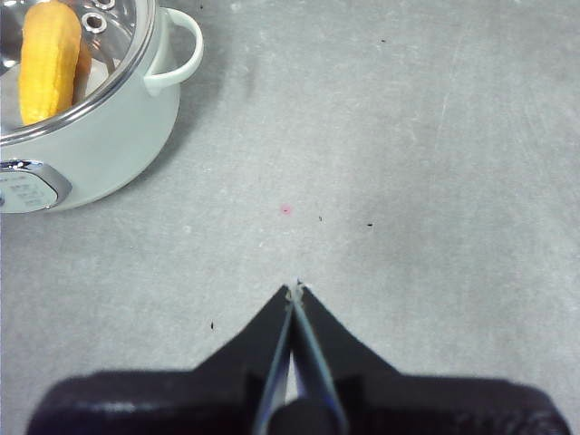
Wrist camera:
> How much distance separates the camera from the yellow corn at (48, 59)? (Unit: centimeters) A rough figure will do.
Approx. 34cm
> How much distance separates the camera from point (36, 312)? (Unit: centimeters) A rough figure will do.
Approx. 35cm
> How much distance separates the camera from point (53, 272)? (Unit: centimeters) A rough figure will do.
Approx. 37cm
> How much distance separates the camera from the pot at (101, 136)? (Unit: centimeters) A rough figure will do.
Approx. 30cm
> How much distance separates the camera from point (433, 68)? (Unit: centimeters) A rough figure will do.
Approx. 51cm
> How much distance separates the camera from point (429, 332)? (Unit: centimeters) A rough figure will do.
Approx. 40cm
